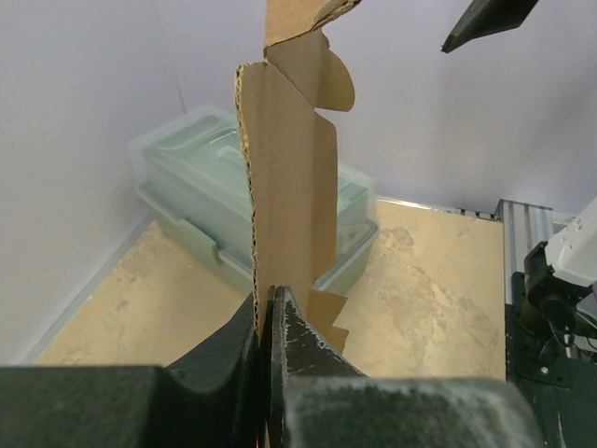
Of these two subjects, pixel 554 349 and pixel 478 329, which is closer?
pixel 554 349

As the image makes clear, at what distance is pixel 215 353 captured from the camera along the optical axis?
0.283ft

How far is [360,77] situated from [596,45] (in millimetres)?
369

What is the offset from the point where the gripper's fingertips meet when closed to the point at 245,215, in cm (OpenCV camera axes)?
(-6.3, -3.8, 40.0)

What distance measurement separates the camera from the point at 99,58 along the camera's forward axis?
70.3 centimetres

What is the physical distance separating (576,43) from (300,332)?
0.73m

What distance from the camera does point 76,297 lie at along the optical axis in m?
0.72

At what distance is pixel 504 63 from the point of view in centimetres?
66.6

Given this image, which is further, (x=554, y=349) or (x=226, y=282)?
(x=226, y=282)

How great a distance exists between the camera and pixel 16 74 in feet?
1.88

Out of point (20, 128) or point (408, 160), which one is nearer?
point (20, 128)

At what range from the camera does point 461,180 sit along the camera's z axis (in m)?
0.85

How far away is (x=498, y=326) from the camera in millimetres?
646

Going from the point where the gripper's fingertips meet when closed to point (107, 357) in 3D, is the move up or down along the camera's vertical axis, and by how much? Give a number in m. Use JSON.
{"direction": "down", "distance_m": 0.189}

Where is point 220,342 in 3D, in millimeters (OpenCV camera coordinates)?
(-18, 27, 92)

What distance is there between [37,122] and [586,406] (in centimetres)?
89.7

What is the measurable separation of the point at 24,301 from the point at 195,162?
1.178 ft

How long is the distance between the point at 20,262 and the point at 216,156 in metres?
0.35

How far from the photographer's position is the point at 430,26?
666 millimetres

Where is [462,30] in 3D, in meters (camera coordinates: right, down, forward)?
(0.094, -0.111, 0.231)

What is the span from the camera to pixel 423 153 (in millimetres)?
830

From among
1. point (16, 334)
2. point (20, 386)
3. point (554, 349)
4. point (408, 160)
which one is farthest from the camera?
point (408, 160)

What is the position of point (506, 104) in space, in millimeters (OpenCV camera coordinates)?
(369, -212, 711)

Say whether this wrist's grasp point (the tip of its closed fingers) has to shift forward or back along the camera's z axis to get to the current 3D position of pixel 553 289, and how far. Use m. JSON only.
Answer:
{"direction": "forward", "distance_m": 0.385}

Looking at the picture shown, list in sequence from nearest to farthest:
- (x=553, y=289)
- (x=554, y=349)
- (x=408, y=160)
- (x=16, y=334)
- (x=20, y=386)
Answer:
(x=20, y=386) < (x=553, y=289) < (x=554, y=349) < (x=16, y=334) < (x=408, y=160)

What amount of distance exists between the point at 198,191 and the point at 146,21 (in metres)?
0.43

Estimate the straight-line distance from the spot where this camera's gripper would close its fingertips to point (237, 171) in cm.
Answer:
49.0
